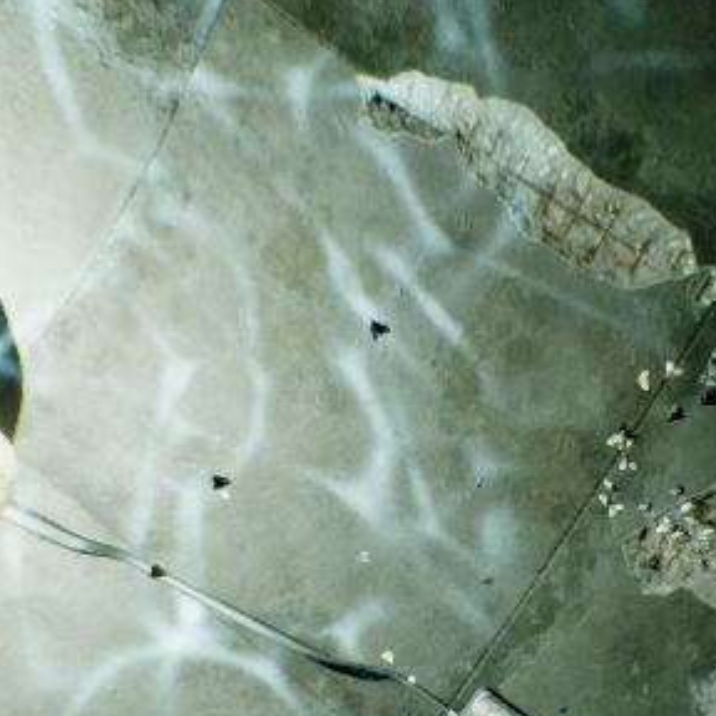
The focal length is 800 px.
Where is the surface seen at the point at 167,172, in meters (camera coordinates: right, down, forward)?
(-0.64, -0.60, 3.01)

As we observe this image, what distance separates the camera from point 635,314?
3.64 m

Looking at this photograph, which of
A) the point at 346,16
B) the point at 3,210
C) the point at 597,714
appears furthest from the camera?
the point at 597,714

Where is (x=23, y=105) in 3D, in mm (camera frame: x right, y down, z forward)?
(-886, -644, 2422)

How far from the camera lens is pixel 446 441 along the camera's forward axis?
371 centimetres

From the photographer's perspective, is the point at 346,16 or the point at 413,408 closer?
the point at 346,16

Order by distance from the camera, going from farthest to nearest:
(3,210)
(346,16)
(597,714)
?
(597,714) > (346,16) > (3,210)

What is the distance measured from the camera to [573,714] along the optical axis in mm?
3450

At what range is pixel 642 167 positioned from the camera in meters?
3.59

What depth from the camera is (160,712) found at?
133 inches

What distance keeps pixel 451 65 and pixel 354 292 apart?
95 centimetres

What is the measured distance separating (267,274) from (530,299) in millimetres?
1188

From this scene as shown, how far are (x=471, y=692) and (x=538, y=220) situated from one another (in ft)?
7.25

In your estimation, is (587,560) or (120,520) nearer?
(120,520)

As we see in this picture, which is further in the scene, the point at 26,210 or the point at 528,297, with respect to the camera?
the point at 528,297

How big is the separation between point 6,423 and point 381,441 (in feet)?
5.04

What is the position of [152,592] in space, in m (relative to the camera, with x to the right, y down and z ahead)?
(-0.87, 1.03, 3.38)

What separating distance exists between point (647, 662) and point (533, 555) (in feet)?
2.40

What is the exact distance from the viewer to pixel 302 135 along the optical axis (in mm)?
3243

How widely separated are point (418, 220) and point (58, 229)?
1.47 m

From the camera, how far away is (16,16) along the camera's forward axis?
231 centimetres

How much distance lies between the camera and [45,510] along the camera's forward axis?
311 centimetres

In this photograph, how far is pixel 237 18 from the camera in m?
2.96
